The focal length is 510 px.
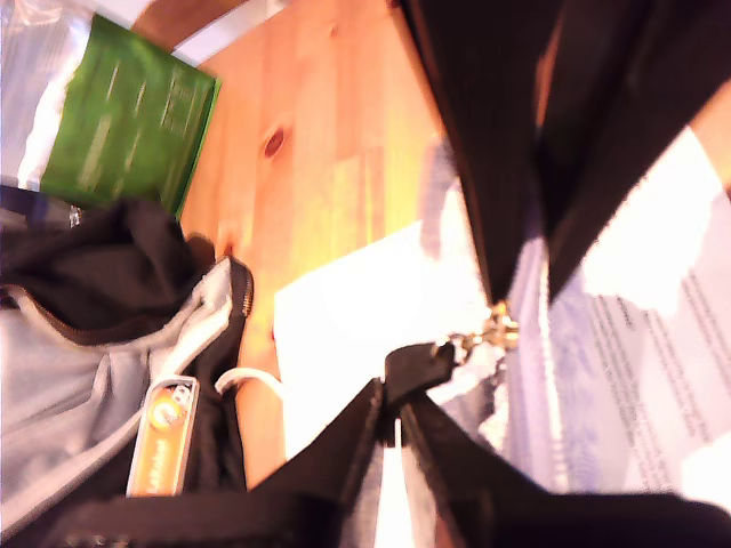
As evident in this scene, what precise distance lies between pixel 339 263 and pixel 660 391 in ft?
0.736

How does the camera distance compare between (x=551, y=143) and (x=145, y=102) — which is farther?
(x=145, y=102)

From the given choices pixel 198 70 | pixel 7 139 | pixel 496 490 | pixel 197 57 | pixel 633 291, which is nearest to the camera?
pixel 496 490

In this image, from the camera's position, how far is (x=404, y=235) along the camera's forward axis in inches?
14.13

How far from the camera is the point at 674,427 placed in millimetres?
239

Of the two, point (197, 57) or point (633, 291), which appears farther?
point (197, 57)

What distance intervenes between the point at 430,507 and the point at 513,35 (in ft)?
0.249

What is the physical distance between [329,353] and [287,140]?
8.01 inches

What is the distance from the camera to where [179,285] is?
435mm

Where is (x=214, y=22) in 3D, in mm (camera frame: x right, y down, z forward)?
(-194, -315, 633)

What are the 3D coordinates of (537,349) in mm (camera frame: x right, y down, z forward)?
(33, 14, 105)

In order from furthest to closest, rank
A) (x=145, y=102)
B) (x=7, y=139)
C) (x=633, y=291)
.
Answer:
(x=145, y=102)
(x=7, y=139)
(x=633, y=291)

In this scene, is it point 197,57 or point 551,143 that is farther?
point 197,57

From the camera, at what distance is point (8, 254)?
0.431 metres

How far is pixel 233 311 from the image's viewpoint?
43.0cm

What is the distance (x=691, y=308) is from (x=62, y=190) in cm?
46.9

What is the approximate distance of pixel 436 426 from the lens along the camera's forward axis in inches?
4.02

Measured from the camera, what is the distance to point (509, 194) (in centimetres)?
9.5

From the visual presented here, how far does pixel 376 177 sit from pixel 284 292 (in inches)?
4.59

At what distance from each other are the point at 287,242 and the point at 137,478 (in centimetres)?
22.1

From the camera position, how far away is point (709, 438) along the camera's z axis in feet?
0.755

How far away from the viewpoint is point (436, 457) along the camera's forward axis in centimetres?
9.0

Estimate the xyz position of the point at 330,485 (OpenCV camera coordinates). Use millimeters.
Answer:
(-7, 32, 81)
